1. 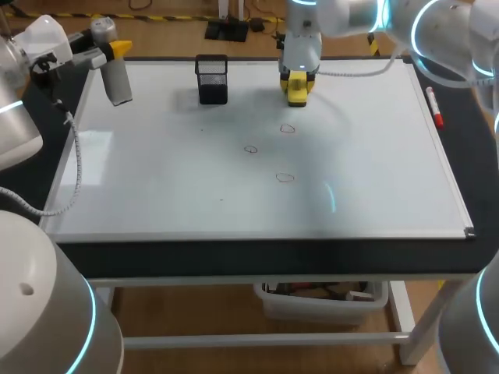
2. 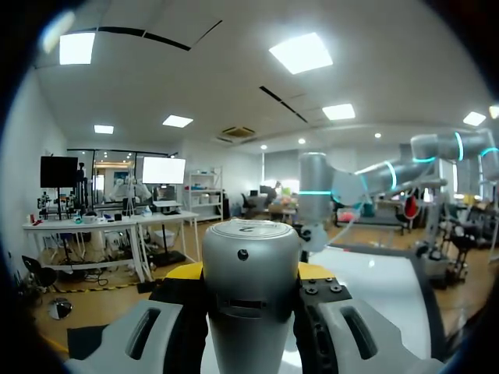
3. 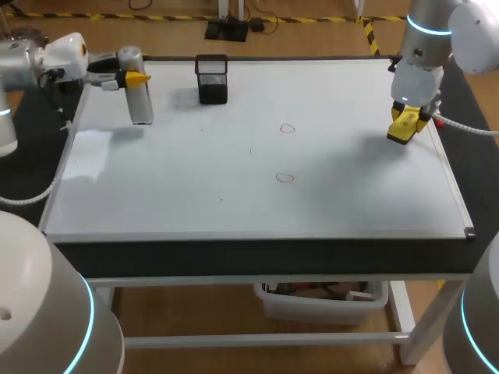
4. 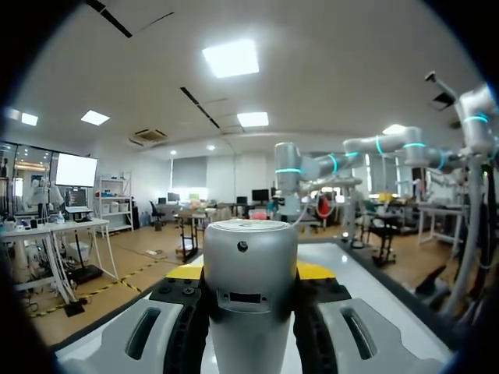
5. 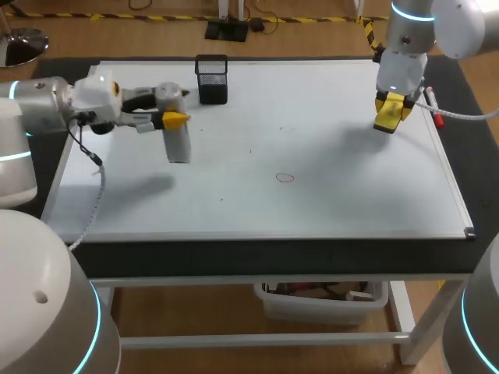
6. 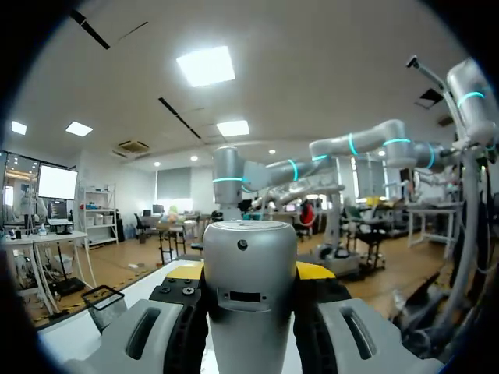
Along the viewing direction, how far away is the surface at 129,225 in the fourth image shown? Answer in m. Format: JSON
{"value_m": 3.72}
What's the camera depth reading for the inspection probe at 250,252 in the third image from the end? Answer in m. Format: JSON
{"value_m": 0.07}
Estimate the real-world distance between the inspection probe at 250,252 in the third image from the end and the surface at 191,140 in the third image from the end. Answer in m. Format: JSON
{"value_m": 4.76}
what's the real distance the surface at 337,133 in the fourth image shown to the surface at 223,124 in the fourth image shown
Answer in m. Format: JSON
{"value_m": 2.94}
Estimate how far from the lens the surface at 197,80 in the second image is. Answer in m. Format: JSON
{"value_m": 1.92}
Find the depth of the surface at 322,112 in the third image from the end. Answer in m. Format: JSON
{"value_m": 2.85}
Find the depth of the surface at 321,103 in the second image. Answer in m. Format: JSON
{"value_m": 2.56}
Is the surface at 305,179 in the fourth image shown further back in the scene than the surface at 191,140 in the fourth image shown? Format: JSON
{"value": false}
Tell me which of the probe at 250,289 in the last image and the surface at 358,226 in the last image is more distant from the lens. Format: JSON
{"value": "surface at 358,226 in the last image"}
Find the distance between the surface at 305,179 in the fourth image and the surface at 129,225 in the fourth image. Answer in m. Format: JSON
{"value_m": 4.98}
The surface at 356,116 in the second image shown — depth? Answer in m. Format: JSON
{"value_m": 2.86}
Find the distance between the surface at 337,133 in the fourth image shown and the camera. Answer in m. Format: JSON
{"value_m": 3.79}
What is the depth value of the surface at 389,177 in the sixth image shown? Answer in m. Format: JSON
{"value_m": 3.73}
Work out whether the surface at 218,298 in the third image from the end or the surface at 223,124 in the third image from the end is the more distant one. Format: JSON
{"value": "surface at 223,124 in the third image from the end"}
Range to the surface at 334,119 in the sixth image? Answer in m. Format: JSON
{"value_m": 2.90}
